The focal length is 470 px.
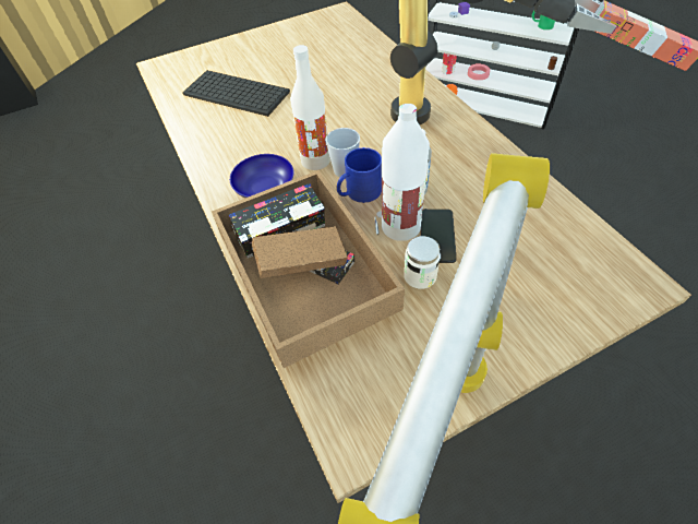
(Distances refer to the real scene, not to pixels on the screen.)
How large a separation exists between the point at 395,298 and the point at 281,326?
0.231 metres

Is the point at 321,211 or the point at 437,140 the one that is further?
the point at 437,140

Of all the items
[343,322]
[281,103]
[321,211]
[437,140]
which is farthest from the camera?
[281,103]

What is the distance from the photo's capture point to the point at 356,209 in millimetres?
1122

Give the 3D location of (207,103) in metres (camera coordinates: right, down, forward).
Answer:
(-0.421, -0.473, 1.413)

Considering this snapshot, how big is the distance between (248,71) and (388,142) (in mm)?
835

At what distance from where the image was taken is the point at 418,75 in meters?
1.201

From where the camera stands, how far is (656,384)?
1.561 meters

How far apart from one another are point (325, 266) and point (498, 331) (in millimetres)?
392

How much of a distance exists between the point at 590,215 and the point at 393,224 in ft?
1.494

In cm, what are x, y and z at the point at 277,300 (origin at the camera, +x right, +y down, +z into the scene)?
(-14.6, 7.9, 97.3)

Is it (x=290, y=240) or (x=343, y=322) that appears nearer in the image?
(x=343, y=322)

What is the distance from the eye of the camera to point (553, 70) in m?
2.162

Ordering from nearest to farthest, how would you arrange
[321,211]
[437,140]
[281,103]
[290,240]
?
[290,240] → [321,211] → [437,140] → [281,103]

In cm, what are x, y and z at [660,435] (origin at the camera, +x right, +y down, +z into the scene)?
(96.1, 53.4, 146.5)

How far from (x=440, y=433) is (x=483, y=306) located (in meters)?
0.132

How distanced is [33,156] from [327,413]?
2404 millimetres

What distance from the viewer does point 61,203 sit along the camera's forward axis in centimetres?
222.2

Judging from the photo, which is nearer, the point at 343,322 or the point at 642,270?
the point at 343,322

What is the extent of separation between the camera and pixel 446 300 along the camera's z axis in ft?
1.599

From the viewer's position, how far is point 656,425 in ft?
4.866

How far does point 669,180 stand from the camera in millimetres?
2116

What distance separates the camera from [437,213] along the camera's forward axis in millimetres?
1090
